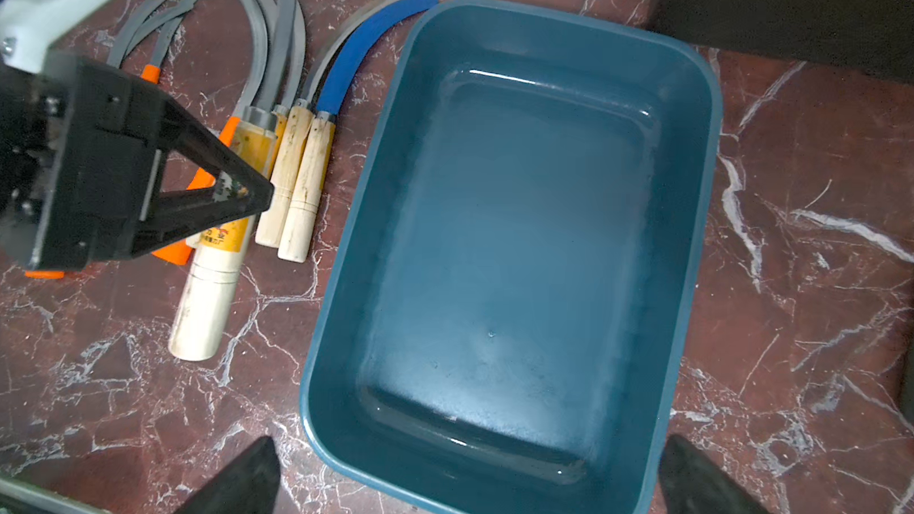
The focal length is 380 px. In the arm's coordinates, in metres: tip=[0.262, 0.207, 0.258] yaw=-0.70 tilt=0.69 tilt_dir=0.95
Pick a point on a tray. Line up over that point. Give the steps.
Tray: at (519, 255)
Where the gripper would land: (486, 367)
Error right in the picture ≈ 0.031 m
Error up in the picture ≈ 0.091 m
Picture right, in the arm's axes = (cos(yaw), sin(yaw)) = (cos(-0.70), sin(-0.70)) = (0.765, -0.644)
Picture up, in the arm's axes = (-sin(yaw), cos(yaw)) = (0.644, 0.765)
Move = error right * picture right + error up * picture up = 0.031 * (0.765, -0.644) + 0.091 * (0.644, 0.765) = (0.082, 0.050) m
Goal = tip + move = (0.262, 0.207) + (0.082, 0.050) = (0.344, 0.257) m
Length of the move = sqrt(0.082^2 + 0.050^2) = 0.096 m
Lined up already (within 0.02 m)? 0.096 >= 0.02, so no
